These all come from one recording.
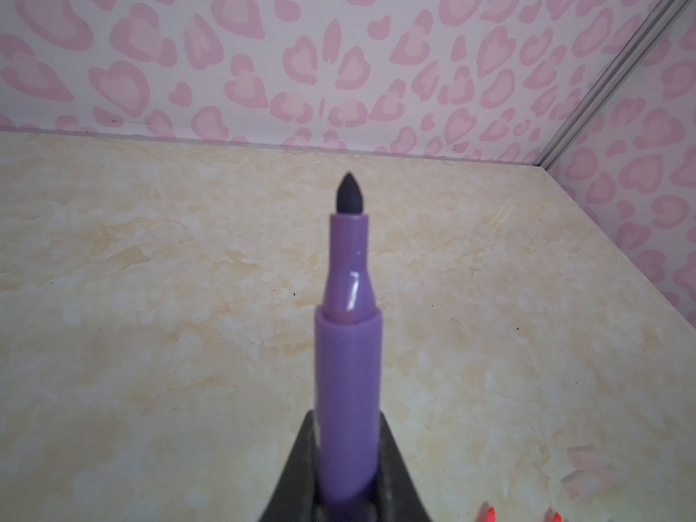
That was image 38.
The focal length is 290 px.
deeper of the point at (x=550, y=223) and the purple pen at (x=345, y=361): the point at (x=550, y=223)
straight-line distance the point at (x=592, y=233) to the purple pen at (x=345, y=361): 74.9 cm
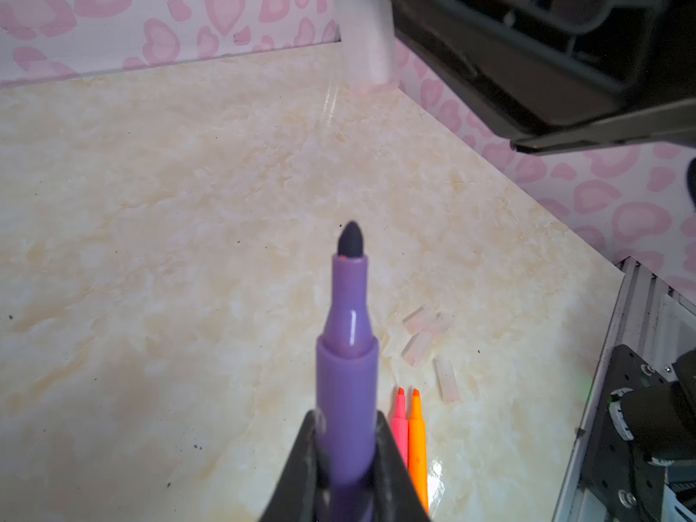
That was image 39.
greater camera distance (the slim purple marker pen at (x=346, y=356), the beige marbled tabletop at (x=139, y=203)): the beige marbled tabletop
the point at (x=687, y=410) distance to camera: 27.8 cm
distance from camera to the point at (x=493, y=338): 35.0 cm
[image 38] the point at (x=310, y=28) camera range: 43.8 cm
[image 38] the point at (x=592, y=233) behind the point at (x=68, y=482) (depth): 39.5 cm
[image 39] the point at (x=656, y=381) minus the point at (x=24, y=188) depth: 8.6 cm
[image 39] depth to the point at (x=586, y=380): 35.5 cm
